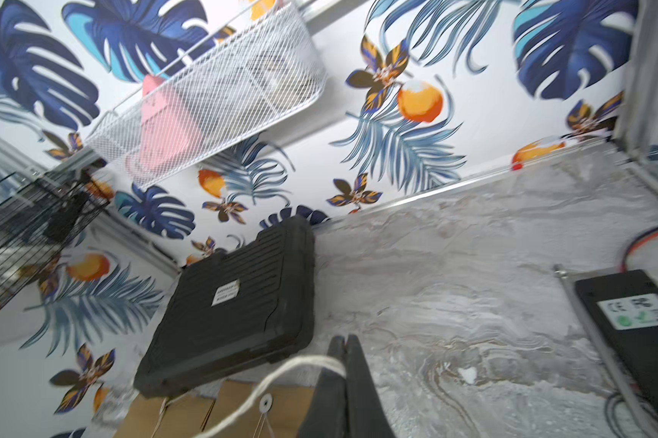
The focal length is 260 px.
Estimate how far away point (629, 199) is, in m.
0.383
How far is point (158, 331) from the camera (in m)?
0.548
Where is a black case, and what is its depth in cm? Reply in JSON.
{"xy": [209, 342], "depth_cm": 46.2}
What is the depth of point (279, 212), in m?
0.697
